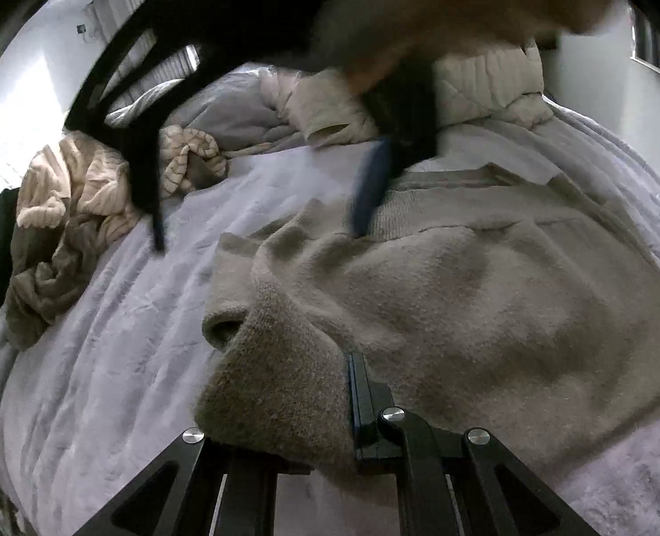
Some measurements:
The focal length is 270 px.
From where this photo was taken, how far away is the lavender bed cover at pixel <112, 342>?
242 millimeters.

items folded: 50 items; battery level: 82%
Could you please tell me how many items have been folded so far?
So far, 50 items have been folded.

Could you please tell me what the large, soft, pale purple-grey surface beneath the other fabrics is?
It looks like a bed with a plush cover spread over it.

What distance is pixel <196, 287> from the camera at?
265 millimeters.

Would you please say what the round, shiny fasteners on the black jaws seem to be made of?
They seem to be made of metal.

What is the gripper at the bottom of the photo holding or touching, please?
A brownish-grey knitted garment.

